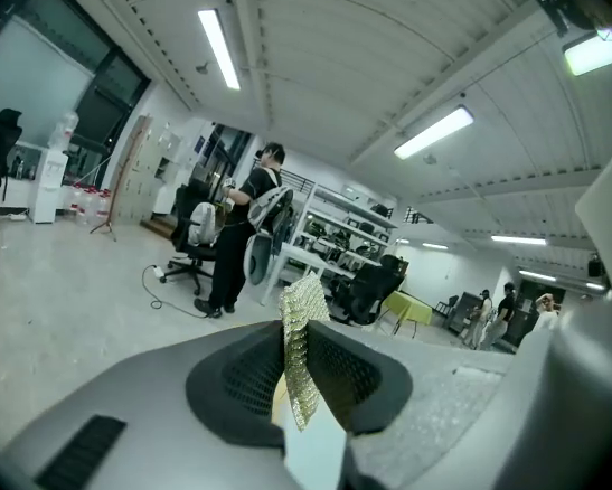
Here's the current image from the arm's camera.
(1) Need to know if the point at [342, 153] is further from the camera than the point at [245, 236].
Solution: yes
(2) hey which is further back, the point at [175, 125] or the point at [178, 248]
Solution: the point at [175, 125]
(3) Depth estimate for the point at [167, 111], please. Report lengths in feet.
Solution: 7.0 ft
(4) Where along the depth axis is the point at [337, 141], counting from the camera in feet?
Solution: 9.6 ft
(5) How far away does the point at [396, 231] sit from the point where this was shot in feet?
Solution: 11.5 ft
